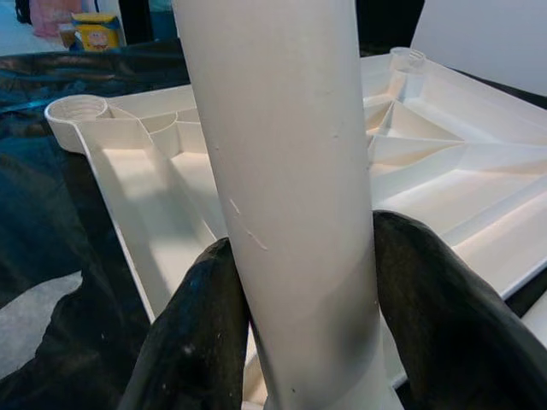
Q: Depth check: which is nearer the camera, the point at (238, 192) or the ribbed tabletop at (154, 187)?
A: the point at (238, 192)
Q: depth of the leg at (291, 213)
(Unit: centimeters) A rough figure will do.
A: 7 cm
Q: Please tell me the depth of the point at (330, 26) as seen from the camera. (Unit: centimeters) A rough figure will do.
A: 6 cm
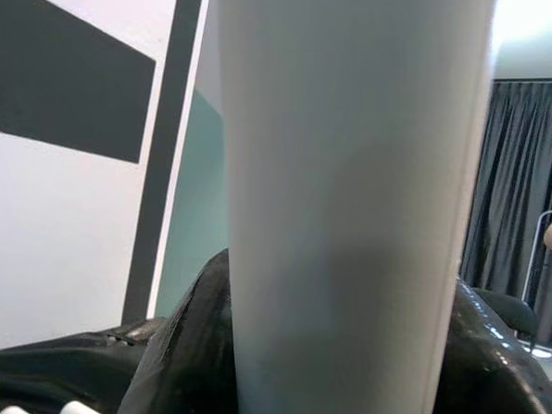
Q: depth of the point at (192, 312)
(Unit: centimeters) A rough figure will do.
A: 6 cm
Q: Please tell me the depth of the point at (428, 394) as seen from the camera. (Unit: centimeters) A rough figure will do.
A: 6 cm
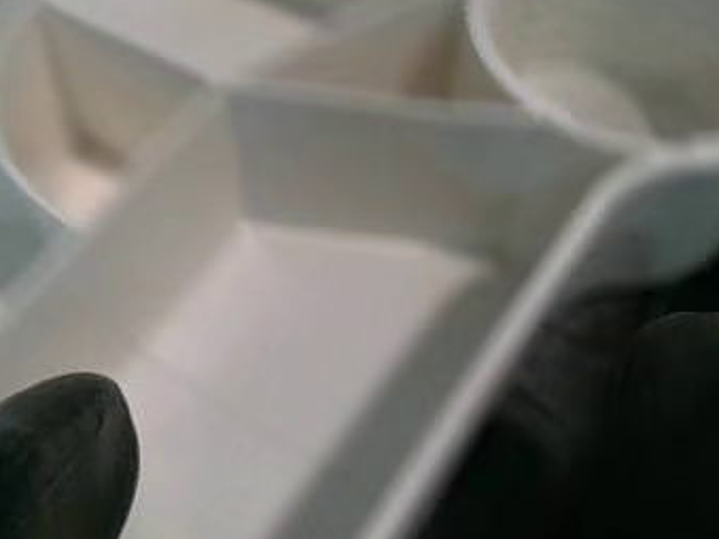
Q: depth of the round corner socket at (658, 22)
(Unit: centimeters) A rough figure will do.
A: 15 cm
Q: Please tell me the depth of the point at (414, 206) as seen from the camera. (Unit: centimeters) A rough figure will do.
A: 13 cm
